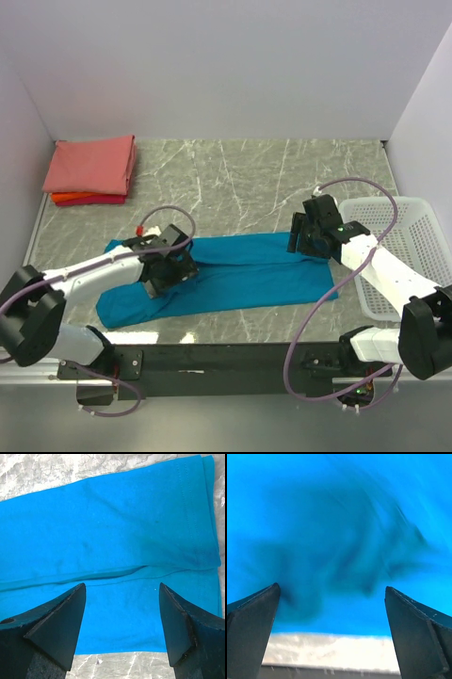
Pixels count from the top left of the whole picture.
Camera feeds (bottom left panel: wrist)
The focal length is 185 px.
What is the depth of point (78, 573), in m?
0.23
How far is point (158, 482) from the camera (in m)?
0.18
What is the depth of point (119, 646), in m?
0.26
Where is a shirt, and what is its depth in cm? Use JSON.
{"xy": [128, 543], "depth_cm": 20.8}
